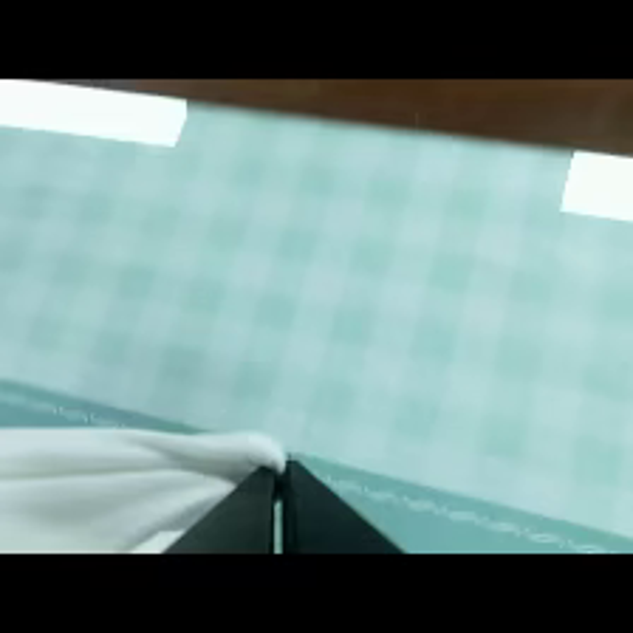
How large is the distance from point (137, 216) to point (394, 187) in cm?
28.0

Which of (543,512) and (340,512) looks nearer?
(340,512)

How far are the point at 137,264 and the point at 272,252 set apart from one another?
5.80 inches

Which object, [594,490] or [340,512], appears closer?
[340,512]

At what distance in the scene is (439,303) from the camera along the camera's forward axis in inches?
24.96

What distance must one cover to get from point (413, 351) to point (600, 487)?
0.645ft

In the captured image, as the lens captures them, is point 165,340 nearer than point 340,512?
No

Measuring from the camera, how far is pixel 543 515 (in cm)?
55.6

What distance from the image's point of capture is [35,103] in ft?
2.559

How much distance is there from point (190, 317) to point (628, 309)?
420 mm

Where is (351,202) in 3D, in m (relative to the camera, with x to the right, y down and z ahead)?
(0.081, -0.159, 0.684)

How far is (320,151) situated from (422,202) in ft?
0.413

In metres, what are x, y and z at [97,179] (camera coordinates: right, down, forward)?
(-0.201, -0.196, 0.735)

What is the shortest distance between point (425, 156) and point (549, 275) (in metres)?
0.180

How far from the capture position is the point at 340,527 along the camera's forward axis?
14.4 cm

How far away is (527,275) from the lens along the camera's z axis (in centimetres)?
63.0

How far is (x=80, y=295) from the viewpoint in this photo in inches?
27.30

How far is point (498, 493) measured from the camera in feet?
1.862

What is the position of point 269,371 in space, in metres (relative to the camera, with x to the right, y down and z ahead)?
(-0.005, 0.019, 0.635)

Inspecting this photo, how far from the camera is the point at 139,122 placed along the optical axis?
2.463 feet

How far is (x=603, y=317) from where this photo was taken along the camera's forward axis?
23.87 inches
